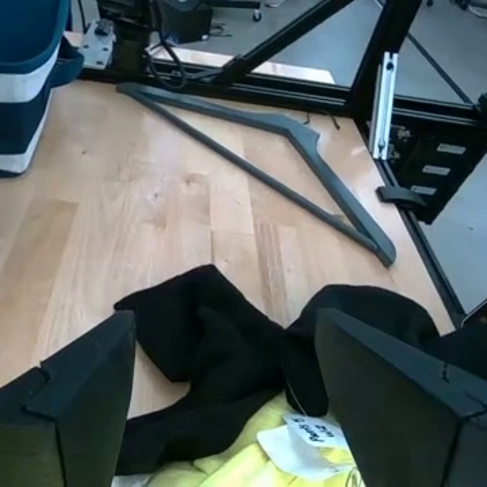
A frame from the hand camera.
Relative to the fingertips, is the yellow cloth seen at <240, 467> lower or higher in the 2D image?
lower
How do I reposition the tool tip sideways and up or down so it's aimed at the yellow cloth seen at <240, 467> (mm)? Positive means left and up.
[-20, -133]
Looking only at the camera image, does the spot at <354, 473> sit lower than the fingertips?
yes
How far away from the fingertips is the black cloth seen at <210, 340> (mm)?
188
